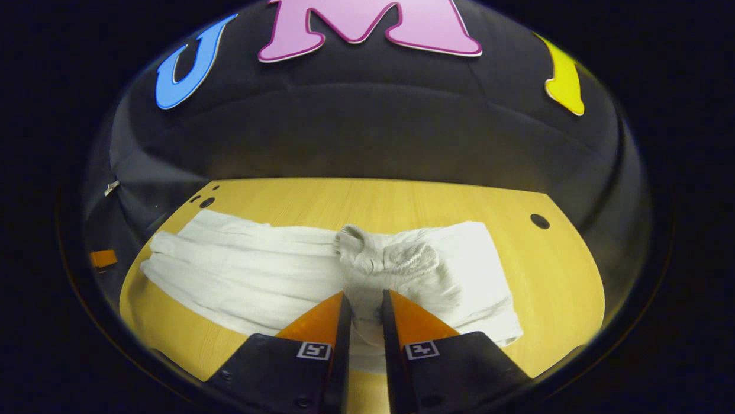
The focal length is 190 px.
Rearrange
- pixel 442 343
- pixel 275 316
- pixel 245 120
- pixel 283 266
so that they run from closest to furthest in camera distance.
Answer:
pixel 442 343
pixel 275 316
pixel 283 266
pixel 245 120

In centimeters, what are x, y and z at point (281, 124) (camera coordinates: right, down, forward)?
(-18.4, -20.2, 34.2)

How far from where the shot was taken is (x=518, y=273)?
20.6cm

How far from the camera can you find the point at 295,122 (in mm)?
338

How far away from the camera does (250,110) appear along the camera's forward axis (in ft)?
1.01

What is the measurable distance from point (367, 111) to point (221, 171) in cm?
51.0

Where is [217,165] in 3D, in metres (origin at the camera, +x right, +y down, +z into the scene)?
(-0.477, -0.155, 0.452)

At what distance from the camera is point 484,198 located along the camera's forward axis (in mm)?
375

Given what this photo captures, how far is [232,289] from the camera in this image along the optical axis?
19.1cm

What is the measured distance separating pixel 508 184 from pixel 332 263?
1.553 ft

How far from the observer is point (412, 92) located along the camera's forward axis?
0.866 ft

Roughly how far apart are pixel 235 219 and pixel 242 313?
23.5 cm

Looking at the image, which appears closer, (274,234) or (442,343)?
(442,343)

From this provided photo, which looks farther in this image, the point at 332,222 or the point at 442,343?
the point at 332,222

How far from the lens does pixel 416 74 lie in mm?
235

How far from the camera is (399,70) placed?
232 mm

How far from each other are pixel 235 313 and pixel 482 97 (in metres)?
0.54
